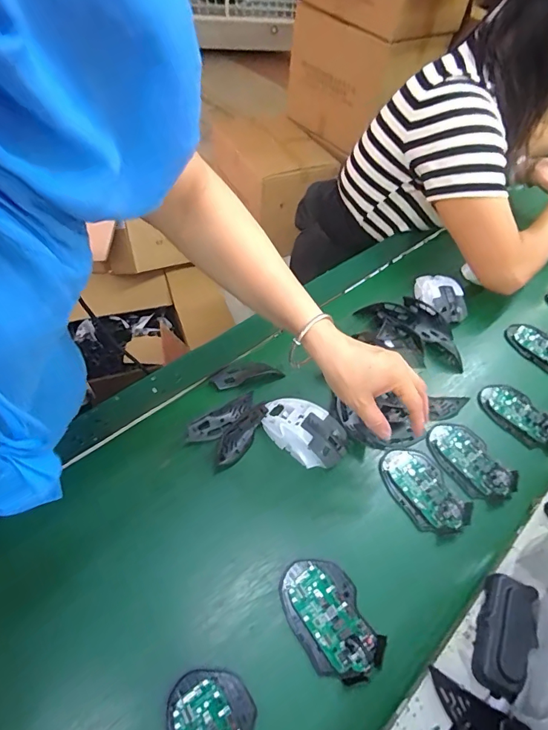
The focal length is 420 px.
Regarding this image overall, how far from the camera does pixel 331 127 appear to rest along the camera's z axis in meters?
1.781

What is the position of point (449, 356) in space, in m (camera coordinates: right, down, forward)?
(0.268, -0.013, 0.645)

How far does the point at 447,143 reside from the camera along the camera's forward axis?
66.5 cm

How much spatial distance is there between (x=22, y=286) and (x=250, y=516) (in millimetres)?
361

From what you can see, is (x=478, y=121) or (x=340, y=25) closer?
(x=478, y=121)

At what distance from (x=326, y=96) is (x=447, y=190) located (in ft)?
4.343

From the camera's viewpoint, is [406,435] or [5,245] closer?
[5,245]

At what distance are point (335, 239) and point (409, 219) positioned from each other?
0.591ft

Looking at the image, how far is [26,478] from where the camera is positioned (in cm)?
25.1

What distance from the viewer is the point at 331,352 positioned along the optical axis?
1.317 feet

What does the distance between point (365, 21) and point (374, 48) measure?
138mm

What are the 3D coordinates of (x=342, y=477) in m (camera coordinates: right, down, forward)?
(0.086, 0.141, 0.533)

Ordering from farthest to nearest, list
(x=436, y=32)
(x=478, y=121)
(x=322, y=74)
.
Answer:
(x=322, y=74), (x=436, y=32), (x=478, y=121)

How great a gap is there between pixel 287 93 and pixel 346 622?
2.078 meters

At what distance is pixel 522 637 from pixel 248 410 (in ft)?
1.205

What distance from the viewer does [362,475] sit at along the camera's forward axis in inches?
21.03

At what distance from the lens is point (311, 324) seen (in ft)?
1.340

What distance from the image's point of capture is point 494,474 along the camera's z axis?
0.520 metres

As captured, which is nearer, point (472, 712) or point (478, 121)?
point (472, 712)

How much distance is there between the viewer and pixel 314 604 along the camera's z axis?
422mm

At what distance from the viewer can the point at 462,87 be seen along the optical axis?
2.179 ft

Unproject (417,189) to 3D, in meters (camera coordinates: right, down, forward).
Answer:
(0.257, -0.315, 0.758)

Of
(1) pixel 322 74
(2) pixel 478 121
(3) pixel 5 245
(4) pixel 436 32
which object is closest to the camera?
(3) pixel 5 245
